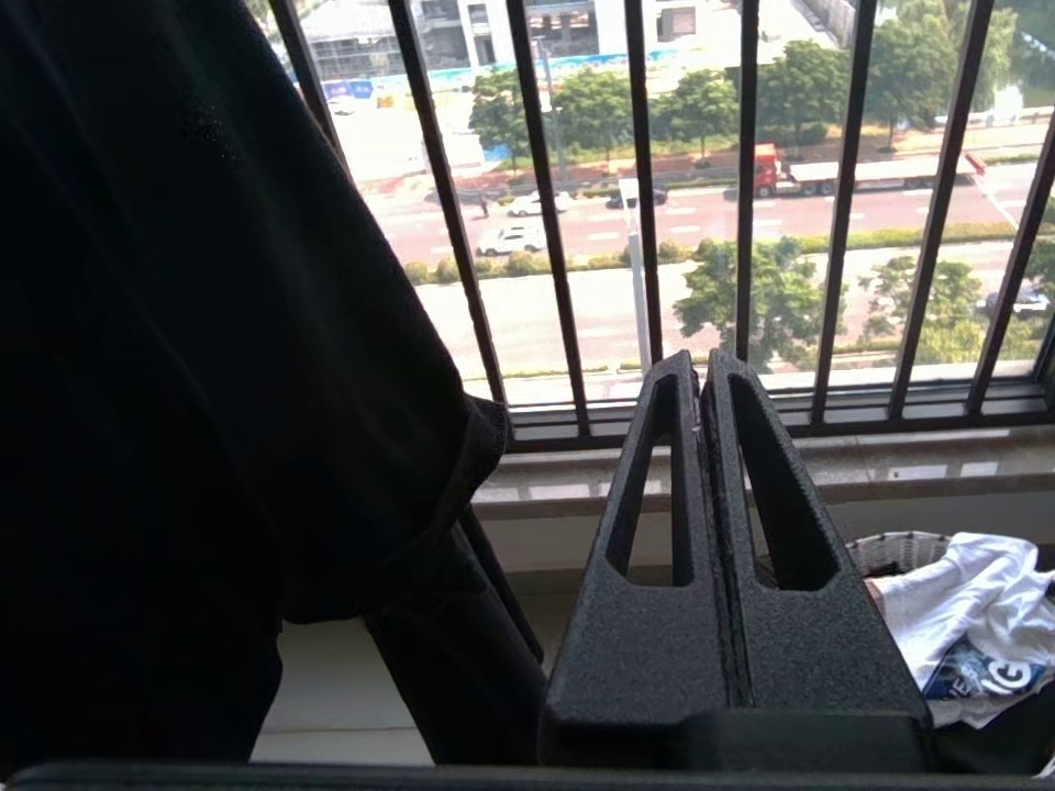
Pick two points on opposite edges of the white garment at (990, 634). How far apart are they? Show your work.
Real size ≈ 20.2 cm
Edge pixels: (948, 546), (1021, 698)
Size in the image = √((1021 − 948)² + (698 − 546)²) = 169 px
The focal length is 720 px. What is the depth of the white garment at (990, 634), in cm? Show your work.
Distance = focal length × real size / size in the image = 720 × 20.2 / 169 = 86.1 cm
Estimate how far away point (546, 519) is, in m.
1.250
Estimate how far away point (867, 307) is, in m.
1.115
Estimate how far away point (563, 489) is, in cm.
122.6
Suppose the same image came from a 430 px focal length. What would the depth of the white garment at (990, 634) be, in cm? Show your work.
Distance = focal length × real size / size in the image = 430 × 20.2 / 169 = 51.4 cm
